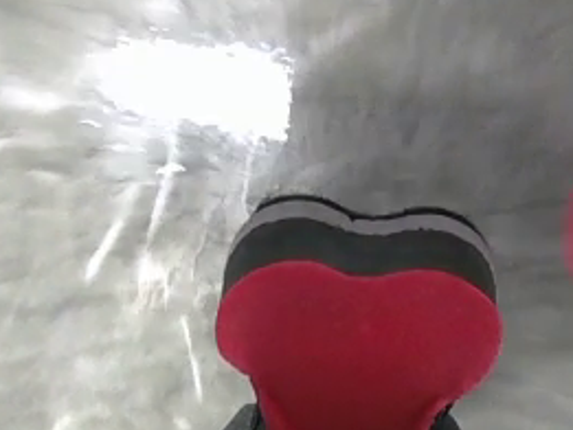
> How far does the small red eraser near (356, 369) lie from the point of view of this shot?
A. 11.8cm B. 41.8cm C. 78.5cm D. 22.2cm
A.
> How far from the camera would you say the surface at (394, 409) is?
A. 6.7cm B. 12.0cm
B.
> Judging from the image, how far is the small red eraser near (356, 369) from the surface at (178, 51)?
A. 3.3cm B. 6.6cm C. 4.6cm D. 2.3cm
B.
